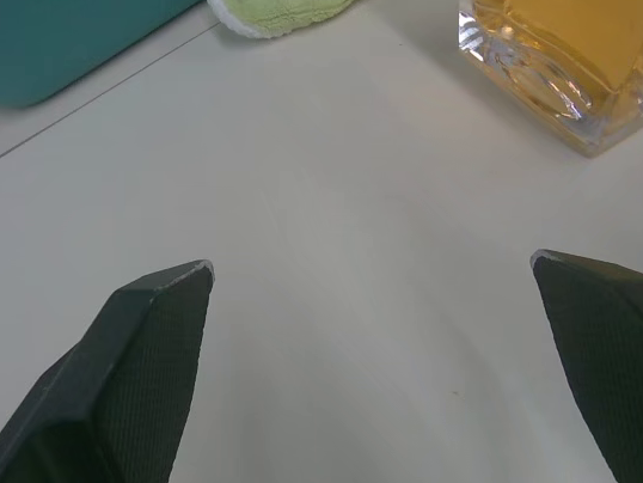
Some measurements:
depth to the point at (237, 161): 9 inches.
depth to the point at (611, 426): 3 inches.
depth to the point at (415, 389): 6 inches.
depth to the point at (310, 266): 7 inches.
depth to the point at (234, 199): 8 inches.
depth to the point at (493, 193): 7 inches.
